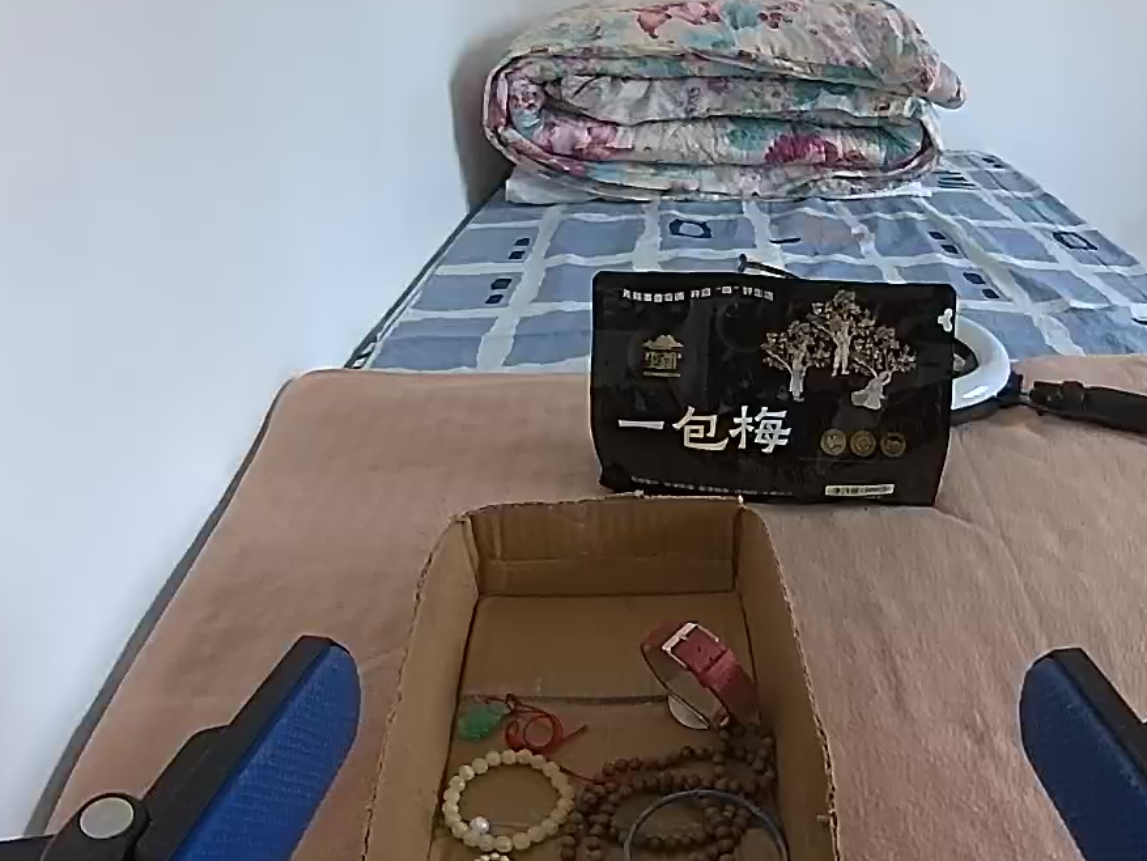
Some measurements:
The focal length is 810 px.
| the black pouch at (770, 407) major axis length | 9.3 inches |
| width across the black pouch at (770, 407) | 5.9 inches |
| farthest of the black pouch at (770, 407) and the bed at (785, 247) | the bed |
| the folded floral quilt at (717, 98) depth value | 46.2 inches |
